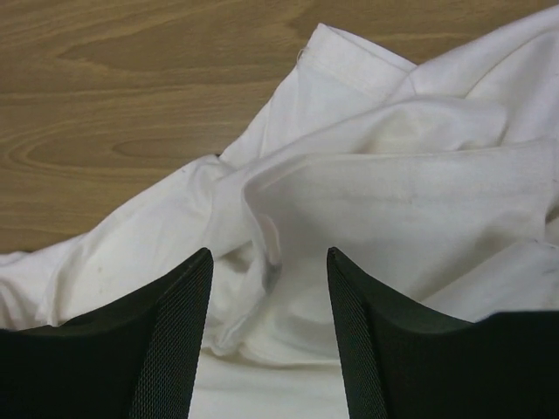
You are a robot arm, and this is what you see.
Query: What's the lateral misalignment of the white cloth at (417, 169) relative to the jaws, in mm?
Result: 68 mm right.
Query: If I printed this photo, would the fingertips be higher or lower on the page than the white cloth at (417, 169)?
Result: Lower.
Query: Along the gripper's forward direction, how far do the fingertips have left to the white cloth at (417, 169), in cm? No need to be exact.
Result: About 3 cm.
